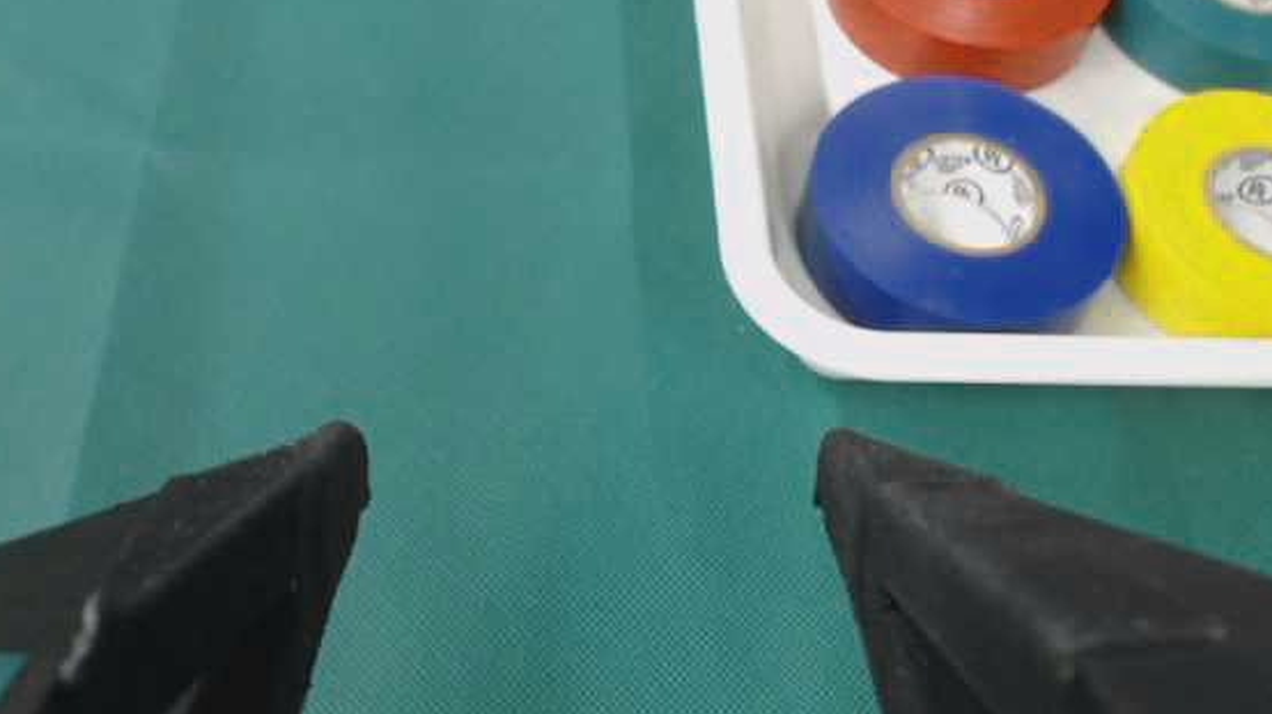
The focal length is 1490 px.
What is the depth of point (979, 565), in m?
0.111
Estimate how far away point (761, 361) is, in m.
0.342
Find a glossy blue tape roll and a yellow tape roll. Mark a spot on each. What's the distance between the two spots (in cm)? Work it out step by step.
Glossy blue tape roll: at (963, 207), depth ≈ 35.8 cm
Yellow tape roll: at (1243, 184), depth ≈ 37.2 cm
Offset in the image plane ≈ 7.3 cm
Depth offset = 37.2 − 35.8 = 1.4 cm
Distance = √(offset in the image plane² + depth offset²) = √(7.3² + 1.4²) = 7.4 cm
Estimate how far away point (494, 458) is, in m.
0.321
